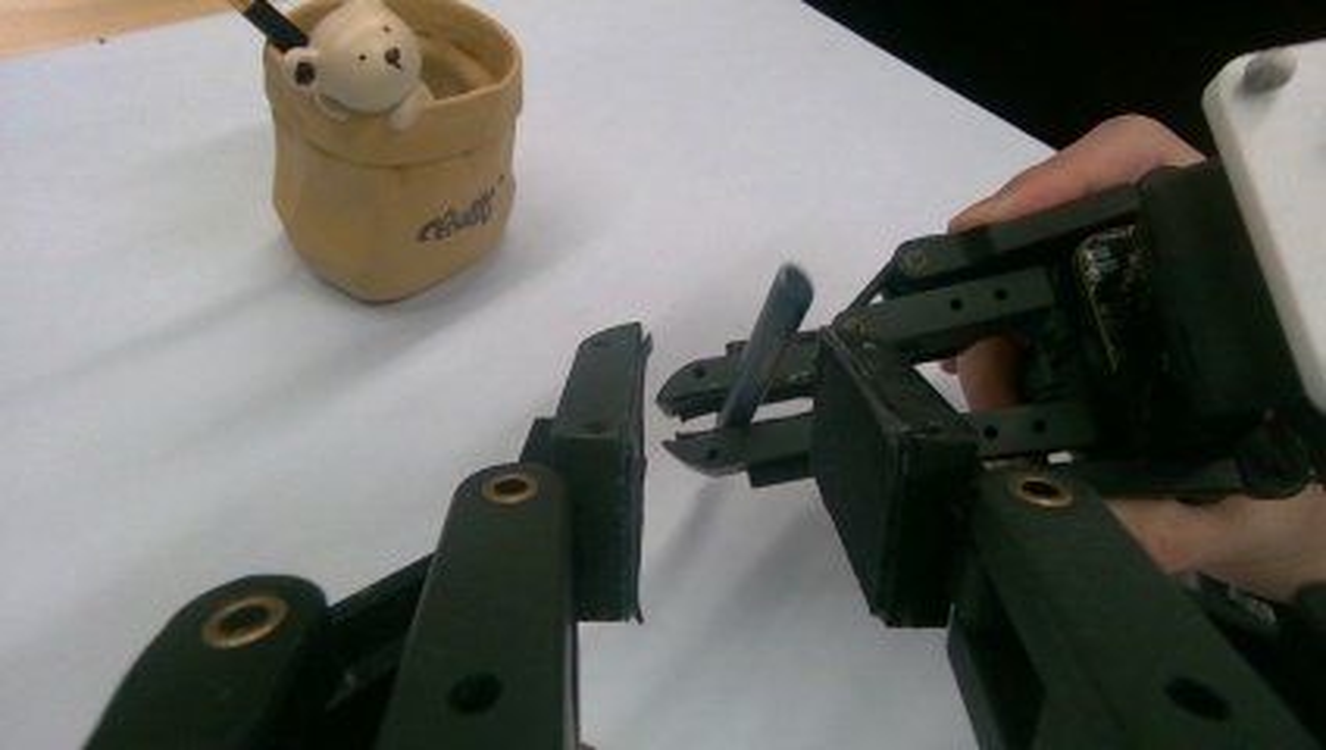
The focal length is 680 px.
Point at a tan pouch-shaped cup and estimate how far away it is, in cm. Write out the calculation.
Position in the image: (392, 198)
Endpoints: (276, 159), (510, 142)
Size in the image = sqrt((510 - 276)^2 + (159 - 142)^2) = 235 px
Physical size: about 7.4 cm
Depth = focal length * physical size / size in the image = 680 * 7.4 / 235 = 21.4 cm
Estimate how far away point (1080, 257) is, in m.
0.144
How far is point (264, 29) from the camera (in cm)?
18.9
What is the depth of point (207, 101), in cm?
28.8
